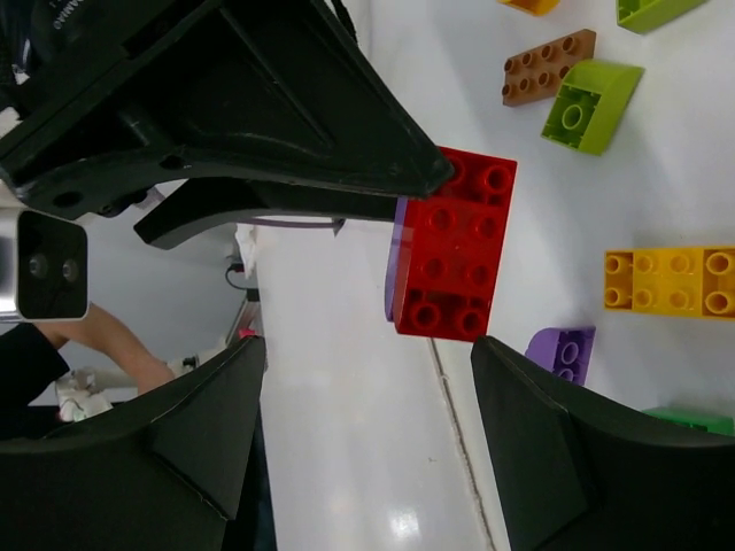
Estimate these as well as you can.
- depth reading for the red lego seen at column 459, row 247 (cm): 15
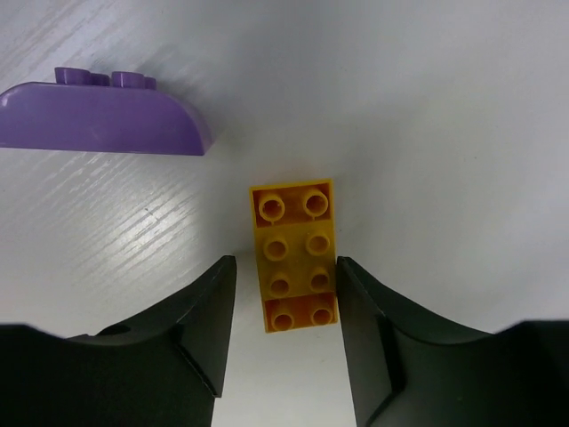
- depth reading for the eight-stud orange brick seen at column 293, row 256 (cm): 14
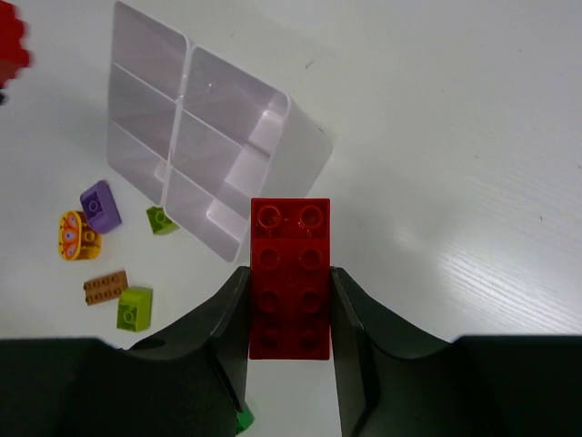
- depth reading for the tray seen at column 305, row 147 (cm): 30
